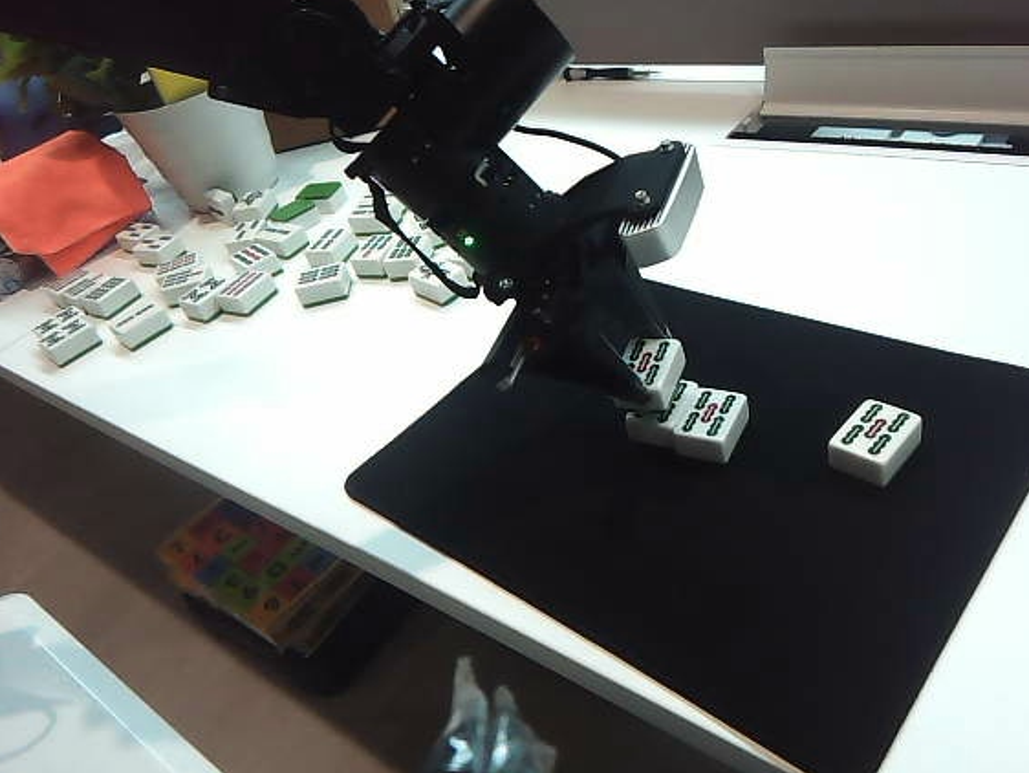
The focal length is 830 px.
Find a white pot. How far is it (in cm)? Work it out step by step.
Pixel: (202, 141)
Endpoints: (154, 164), (268, 134)
Span in pixels = √((268 − 154)² + (164 − 134)²) = 118 px
Physical span ≈ 13.0 cm
Depth = focal length × physical span / span in pixels = 830 × 13.0 / 118 = 91.4 cm
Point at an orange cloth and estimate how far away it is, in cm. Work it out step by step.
Pixel: (61, 200)
Endpoints: (4, 239), (114, 150)
Span in pixels = √((114 − 4)² + (239 − 150)²) = 141 px
Physical span ≈ 15.6 cm
Depth = focal length × physical span / span in pixels = 830 × 15.6 / 141 = 91.8 cm
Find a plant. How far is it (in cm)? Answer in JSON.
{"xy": [85, 81], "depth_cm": 87.5}
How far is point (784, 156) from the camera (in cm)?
79.3
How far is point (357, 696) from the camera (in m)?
1.297
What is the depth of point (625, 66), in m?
1.021
